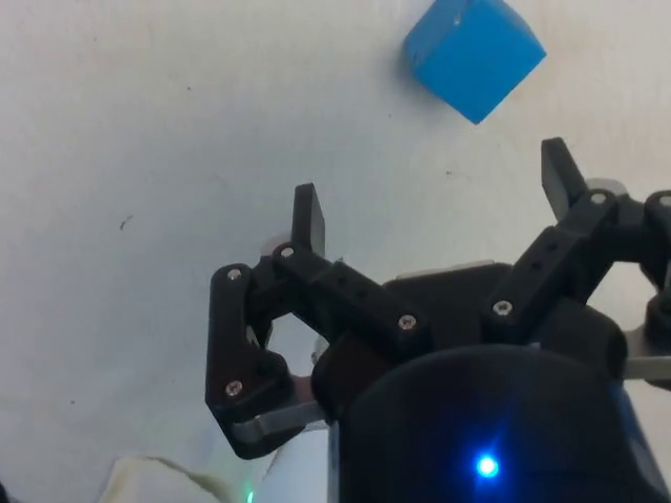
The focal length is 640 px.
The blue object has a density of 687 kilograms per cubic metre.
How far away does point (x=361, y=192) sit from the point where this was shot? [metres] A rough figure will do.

0.43

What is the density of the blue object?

The density of the blue object is 687 kilograms per cubic metre.

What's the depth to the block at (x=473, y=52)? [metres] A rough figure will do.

0.32

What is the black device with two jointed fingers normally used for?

It is normally used for grasping and holding objects.

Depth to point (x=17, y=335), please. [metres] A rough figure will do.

0.52

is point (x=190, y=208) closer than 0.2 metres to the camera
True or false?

false

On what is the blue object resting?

The blue object is resting on a pale, whitish surface.

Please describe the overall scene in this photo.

A black robotic gripper with two open fingers extends over a pale, lightly marked surface. A blue object lies on the surface beyond the fingers, and a bright blue light glows on the gripper's body. Part of a cream-coloured item is visible near the bottom left.

